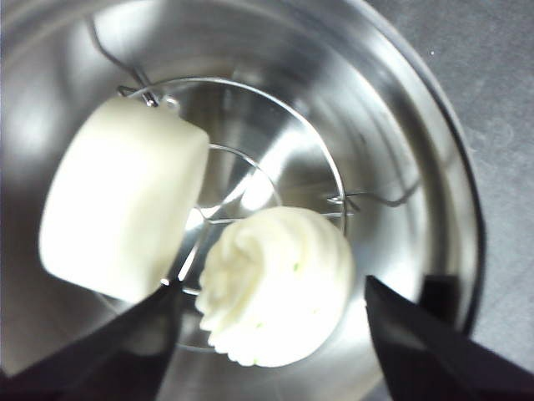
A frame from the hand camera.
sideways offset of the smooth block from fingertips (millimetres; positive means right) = -42
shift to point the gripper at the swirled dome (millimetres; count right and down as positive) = (0, -6)
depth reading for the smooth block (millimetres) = 102
